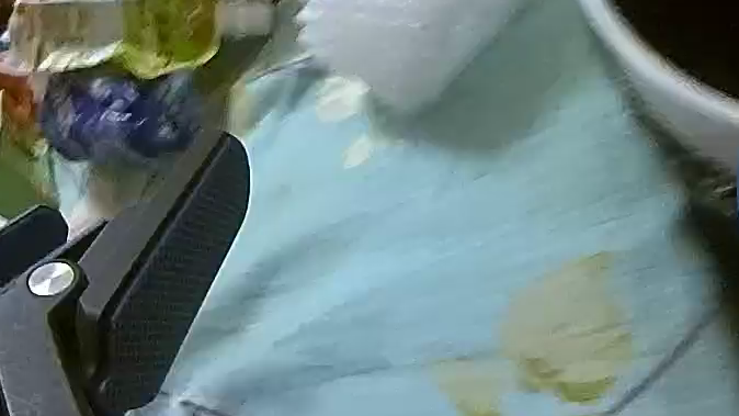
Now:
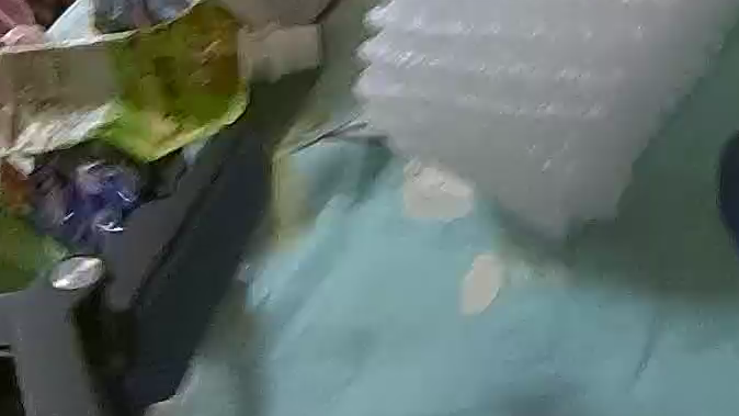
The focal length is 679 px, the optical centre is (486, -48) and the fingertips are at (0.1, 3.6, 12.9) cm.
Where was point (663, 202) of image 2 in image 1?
[465, 102]
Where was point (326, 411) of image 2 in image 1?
[253, 235]
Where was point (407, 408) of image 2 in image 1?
[302, 228]
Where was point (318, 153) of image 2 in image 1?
[264, 82]
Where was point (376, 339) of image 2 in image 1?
[290, 189]
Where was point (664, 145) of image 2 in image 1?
[471, 72]
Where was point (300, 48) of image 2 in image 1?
[258, 19]
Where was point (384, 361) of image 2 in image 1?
[293, 201]
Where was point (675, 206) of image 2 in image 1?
[472, 104]
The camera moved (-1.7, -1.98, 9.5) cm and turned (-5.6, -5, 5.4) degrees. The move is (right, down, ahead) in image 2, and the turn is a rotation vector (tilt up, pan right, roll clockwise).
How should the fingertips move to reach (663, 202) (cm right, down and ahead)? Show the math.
In image 1: (465, 102)
Lens distortion: too large to triangulate
Depth: about 11.3 cm
Right of the camera: about 3.2 cm
Down from the camera: about 4.5 cm
From the fingertips = (right, down, depth) - fingertips = (3.2, 4.5, 11.3) - (0.1, 3.6, 12.9) = (3.1, 0.9, -1.6) cm
Is that point where the fingertips would close? maybe
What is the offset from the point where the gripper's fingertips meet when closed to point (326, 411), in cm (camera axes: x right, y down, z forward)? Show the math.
In image 1: (253, 235)
Lens distortion: too large to triangulate
Depth: about 12.1 cm
Right of the camera: about -3.5 cm
Down from the camera: about 10.1 cm
From the fingertips = (right, down, depth) - fingertips = (-3.5, 10.1, 12.1) - (0.1, 3.6, 12.9) = (-3.6, 6.5, -0.8) cm
Is that point where the fingertips would close? no
